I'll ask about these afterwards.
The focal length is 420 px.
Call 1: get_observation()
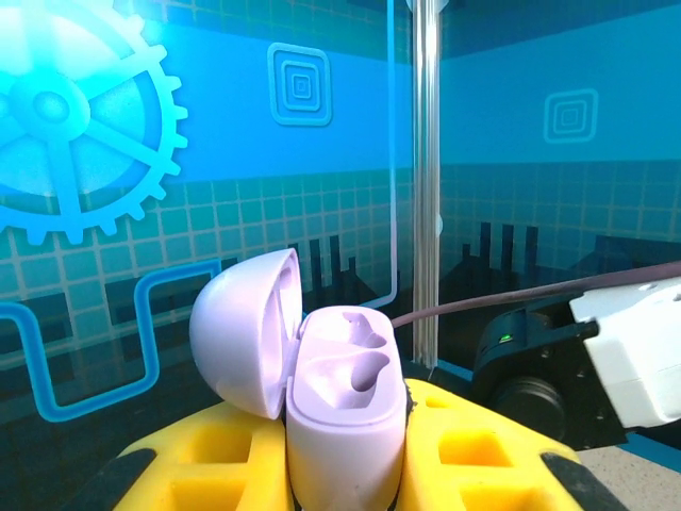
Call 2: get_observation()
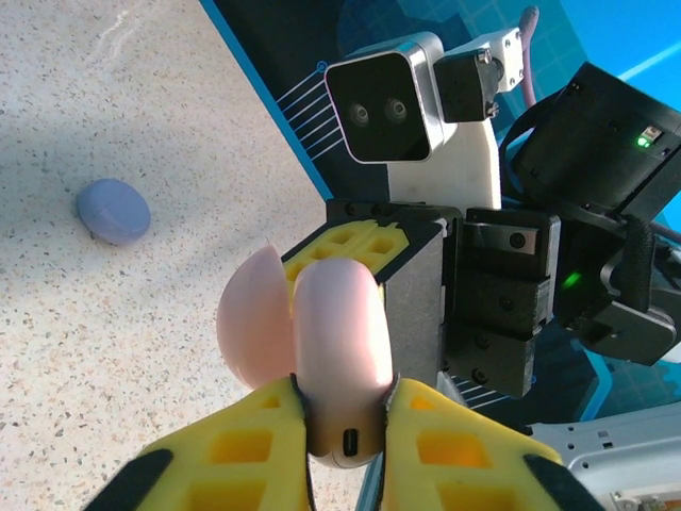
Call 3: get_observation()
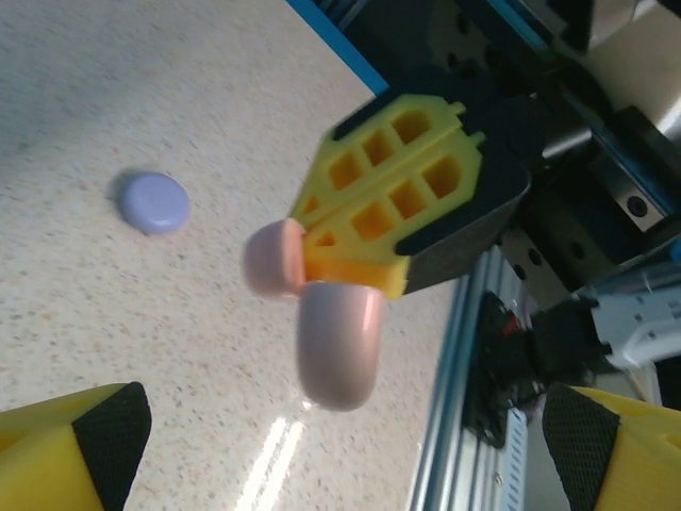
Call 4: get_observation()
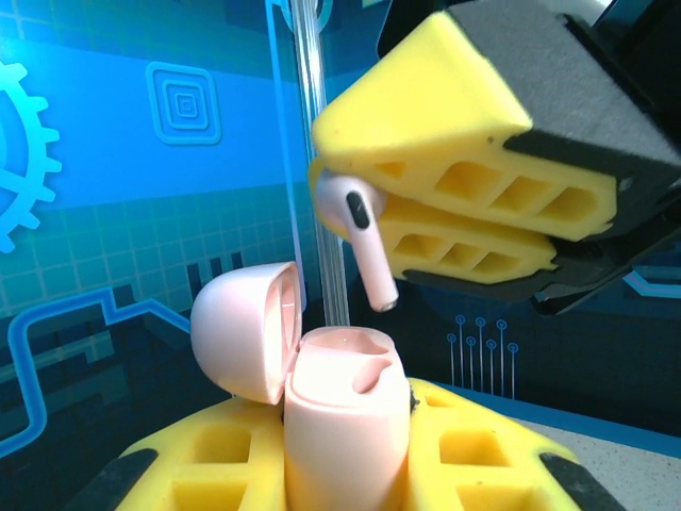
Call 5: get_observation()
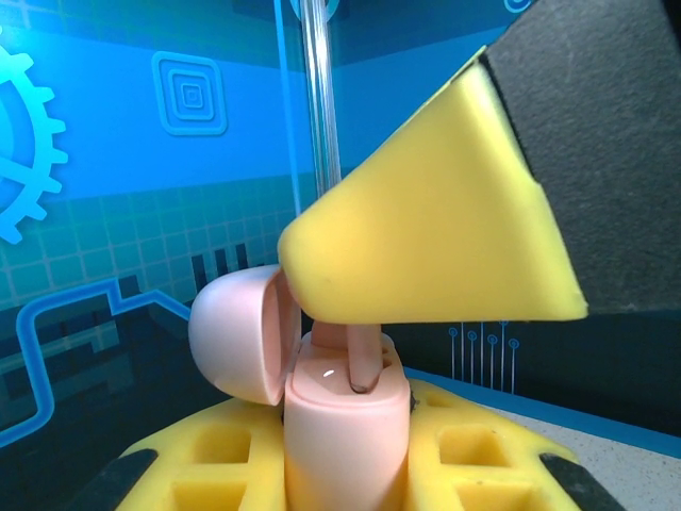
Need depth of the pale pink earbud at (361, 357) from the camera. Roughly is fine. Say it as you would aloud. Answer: Sixty-four millimetres.
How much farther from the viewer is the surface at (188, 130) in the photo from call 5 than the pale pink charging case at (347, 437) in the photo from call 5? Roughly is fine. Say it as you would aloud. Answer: Five hundred sixty-eight millimetres.
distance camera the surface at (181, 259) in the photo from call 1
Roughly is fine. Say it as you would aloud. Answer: Five hundred forty-seven millimetres.
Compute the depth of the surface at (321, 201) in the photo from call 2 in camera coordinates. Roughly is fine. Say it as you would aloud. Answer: Six hundred forty-one millimetres.
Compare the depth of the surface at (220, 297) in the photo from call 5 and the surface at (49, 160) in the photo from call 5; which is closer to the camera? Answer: The surface at (220, 297) in the photo from call 5.
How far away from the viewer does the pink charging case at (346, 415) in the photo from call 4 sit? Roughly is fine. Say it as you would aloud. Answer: Fifty-eight millimetres.
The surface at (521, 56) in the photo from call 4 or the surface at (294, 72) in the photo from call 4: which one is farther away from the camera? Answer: The surface at (294, 72) in the photo from call 4.
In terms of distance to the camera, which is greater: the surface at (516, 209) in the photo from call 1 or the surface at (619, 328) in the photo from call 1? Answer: The surface at (516, 209) in the photo from call 1.
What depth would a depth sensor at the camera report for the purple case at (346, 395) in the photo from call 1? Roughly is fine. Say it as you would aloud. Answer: Seventy-three millimetres.
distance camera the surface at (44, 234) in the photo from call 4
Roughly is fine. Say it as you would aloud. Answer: Four hundred eighty-five millimetres.
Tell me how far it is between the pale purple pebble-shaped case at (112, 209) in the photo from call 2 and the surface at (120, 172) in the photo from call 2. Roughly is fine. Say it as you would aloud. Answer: Sixty-two millimetres.
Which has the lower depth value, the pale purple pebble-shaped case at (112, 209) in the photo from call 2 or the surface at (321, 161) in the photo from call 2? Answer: The pale purple pebble-shaped case at (112, 209) in the photo from call 2.
